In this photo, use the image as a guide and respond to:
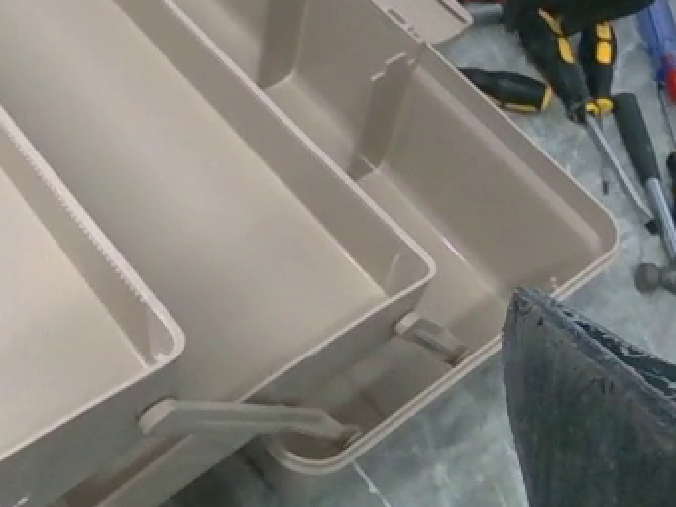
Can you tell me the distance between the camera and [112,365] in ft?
0.892

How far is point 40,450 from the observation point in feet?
0.736

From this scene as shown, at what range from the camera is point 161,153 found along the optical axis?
1.332ft

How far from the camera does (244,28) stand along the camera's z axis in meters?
0.605

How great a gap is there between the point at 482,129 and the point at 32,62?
0.249m

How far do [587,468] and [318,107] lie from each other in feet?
1.644

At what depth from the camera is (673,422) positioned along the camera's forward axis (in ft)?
0.295

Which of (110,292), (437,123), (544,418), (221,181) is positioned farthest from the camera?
(437,123)

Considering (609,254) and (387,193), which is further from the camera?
(387,193)

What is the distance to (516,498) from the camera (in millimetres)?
476

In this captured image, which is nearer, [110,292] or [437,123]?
[110,292]

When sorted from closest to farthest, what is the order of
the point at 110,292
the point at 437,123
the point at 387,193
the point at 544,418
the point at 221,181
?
1. the point at 544,418
2. the point at 110,292
3. the point at 221,181
4. the point at 437,123
5. the point at 387,193

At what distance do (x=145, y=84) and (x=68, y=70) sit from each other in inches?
1.61

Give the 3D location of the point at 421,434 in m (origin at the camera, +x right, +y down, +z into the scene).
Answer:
(0.045, 0.100, 0.488)

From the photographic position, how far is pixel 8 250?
0.289 m

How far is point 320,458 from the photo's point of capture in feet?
1.244

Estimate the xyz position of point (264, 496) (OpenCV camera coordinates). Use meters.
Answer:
(-0.040, 0.127, 0.458)

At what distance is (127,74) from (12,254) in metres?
0.169

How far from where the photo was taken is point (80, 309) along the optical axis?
0.923ft

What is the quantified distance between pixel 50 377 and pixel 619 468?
20.8cm

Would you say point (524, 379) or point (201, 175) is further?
point (201, 175)

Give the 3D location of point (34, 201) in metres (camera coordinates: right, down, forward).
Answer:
(-0.106, -0.018, 0.292)

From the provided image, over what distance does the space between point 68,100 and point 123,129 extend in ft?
0.114
